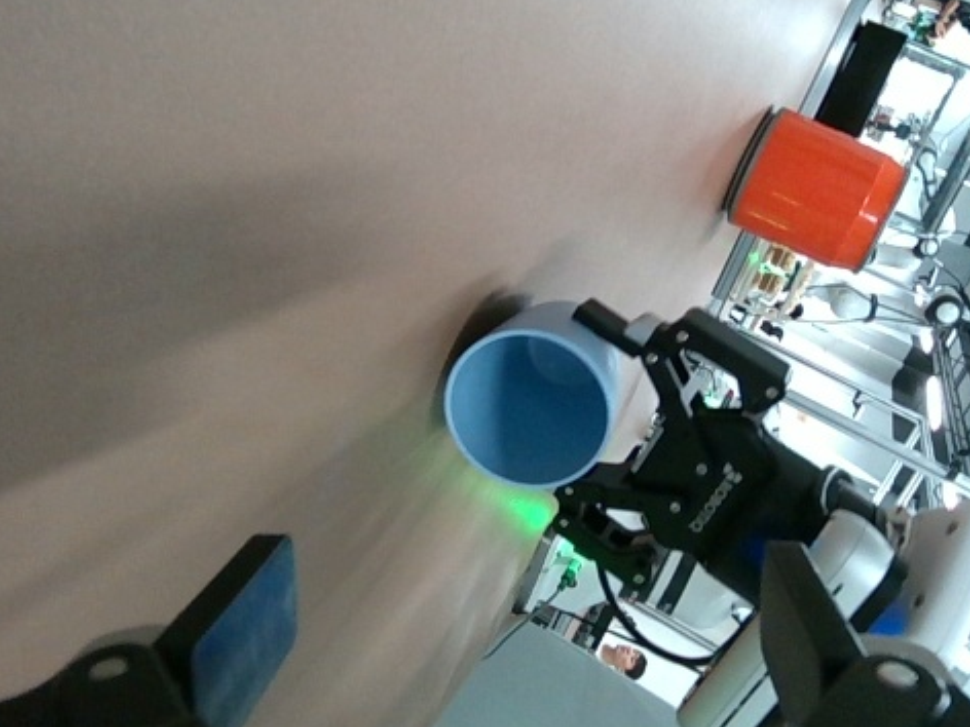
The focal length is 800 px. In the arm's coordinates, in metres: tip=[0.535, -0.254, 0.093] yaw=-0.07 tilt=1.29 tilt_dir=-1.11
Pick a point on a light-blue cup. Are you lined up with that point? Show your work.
Light-blue cup: at (535, 389)
Spot straight below the gripper: (164, 370)
Error right in the image ≈ 0.116 m
Error up in the image ≈ -0.253 m
Image right, in the arm's axes = (cos(yaw), sin(yaw)) = (cos(-0.07), sin(-0.07)) = (0.998, -0.070)
Image up, in the arm's axes = (-sin(yaw), cos(yaw)) = (0.070, 0.998)
Move = error right × image right + error up × image up = 0.116 × (0.998, -0.070) + (-0.253) × (0.070, 0.998) = (0.098, -0.261) m
Goal = tip + move = (0.535, -0.254) + (0.098, -0.261) = (0.633, -0.515) m
Distance to move = √(0.098² + (-0.261)²) = 0.279 m
Lined up (within 0.02 m)? 0.279 ≥ 0.02, so no
